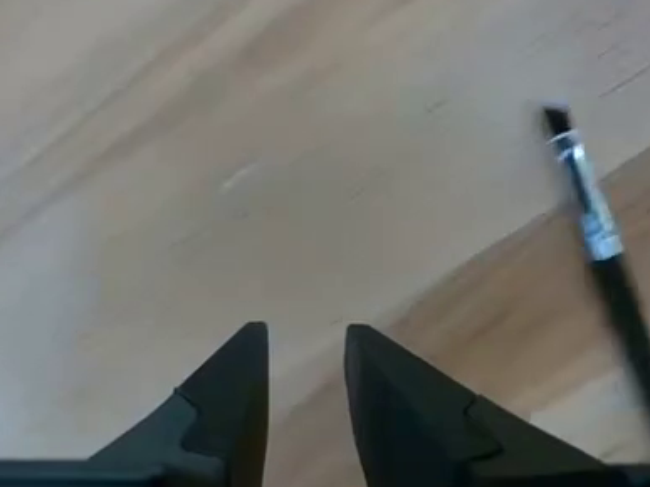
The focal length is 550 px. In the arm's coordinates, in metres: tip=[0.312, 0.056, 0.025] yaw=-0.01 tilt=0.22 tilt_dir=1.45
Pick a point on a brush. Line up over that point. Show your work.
Brush: at (607, 271)
Going straight down, the gripper lands at: (305, 324)
Offset right in the picture ~ 0.072 m
Offset up in the picture ~ 0.014 m
Picture right, in the arm's axes = (cos(yaw), sin(yaw)) = (cos(-0.01), sin(-0.01)) = (1.000, -0.010)
Picture up, in the arm's axes = (-sin(yaw), cos(yaw)) = (0.010, 1.000)
Move = offset right * picture right + offset up * picture up = 0.072 * (1.000, -0.010) + 0.014 * (0.010, 1.000) = (0.072, 0.013) m
Goal = tip + move = (0.312, 0.056) + (0.072, 0.013) = (0.384, 0.069) m
Length of the move = sqrt(0.072**2 + 0.013**2) = 0.073 m
Lined up already (within 0.02 m)? 0.073 >= 0.02, so no
